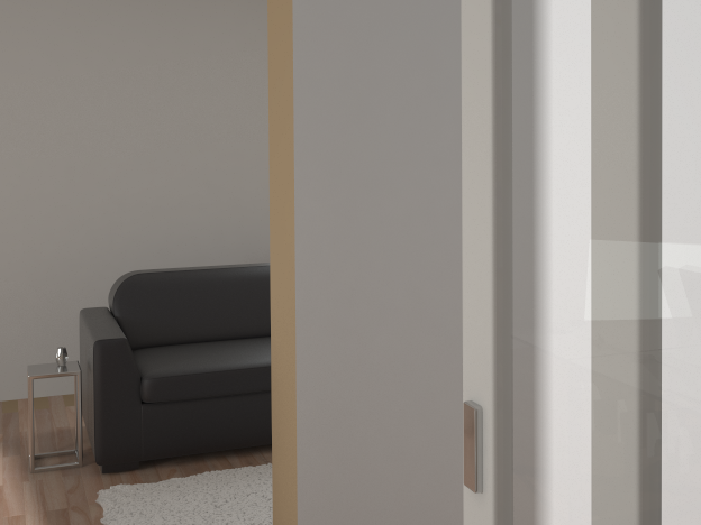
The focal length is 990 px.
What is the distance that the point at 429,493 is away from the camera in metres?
2.73

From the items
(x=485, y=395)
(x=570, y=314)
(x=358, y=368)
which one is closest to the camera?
(x=570, y=314)

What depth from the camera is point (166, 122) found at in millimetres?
6319

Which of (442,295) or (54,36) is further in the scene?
(54,36)

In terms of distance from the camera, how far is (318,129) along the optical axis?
250 cm

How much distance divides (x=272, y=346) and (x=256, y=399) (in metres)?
2.32

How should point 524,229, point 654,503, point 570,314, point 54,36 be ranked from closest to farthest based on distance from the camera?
point 654,503, point 570,314, point 524,229, point 54,36

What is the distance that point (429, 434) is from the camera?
271 cm

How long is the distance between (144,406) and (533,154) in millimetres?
3611

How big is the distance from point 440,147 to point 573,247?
3.79ft

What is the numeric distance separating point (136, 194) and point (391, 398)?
4.01 meters

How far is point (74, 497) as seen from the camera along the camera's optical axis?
4.60 meters

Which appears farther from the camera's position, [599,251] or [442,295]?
[442,295]

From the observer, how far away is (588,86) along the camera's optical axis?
4.70ft

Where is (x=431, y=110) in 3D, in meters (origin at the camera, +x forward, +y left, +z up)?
(2.60, -0.22, 0.40)

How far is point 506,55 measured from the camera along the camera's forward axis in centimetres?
167

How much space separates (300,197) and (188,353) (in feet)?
9.38

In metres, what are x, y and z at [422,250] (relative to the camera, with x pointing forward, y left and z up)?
(2.64, -0.19, 0.03)

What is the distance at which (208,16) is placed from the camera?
631 centimetres

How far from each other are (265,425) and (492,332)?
3.46 meters

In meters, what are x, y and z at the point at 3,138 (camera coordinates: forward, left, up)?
(6.02, 2.07, 0.75)

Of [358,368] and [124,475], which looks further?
[124,475]

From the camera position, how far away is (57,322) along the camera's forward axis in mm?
6267
